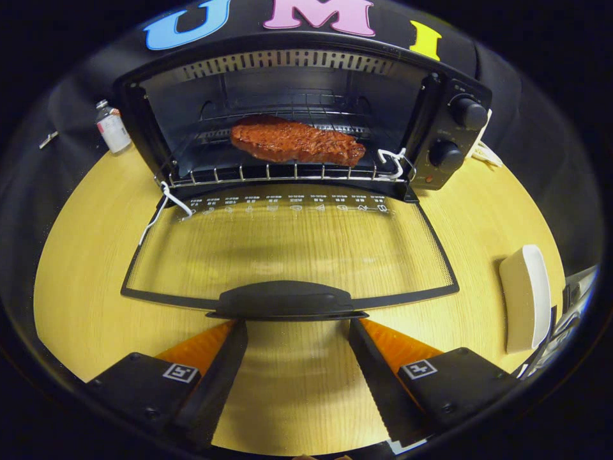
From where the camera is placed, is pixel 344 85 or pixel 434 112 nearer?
pixel 434 112

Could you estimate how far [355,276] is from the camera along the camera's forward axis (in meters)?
0.174

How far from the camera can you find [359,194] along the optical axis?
233 millimetres

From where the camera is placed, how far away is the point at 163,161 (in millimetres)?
162

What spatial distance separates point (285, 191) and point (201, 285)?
0.471 ft

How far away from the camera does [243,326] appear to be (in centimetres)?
13.3

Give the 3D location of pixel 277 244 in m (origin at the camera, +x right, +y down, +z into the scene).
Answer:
(-0.027, 0.015, 0.192)

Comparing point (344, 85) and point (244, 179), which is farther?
point (344, 85)

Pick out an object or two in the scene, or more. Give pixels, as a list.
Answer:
- glass door (288, 249)
- brown meat slab (295, 142)
- yellow wooden desk (83, 281)
- black toaster oven (301, 115)

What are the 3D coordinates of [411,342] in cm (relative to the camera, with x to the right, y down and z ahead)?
(6.4, 7.4, 9.5)

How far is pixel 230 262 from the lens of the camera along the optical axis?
0.179 m

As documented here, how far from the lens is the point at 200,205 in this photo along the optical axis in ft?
0.720

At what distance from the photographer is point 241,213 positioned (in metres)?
0.213

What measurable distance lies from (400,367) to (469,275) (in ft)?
0.574

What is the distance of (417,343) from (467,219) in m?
0.224

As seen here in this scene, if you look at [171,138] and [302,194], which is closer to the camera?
[171,138]

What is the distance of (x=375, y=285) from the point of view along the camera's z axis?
0.169m

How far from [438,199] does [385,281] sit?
0.164 meters
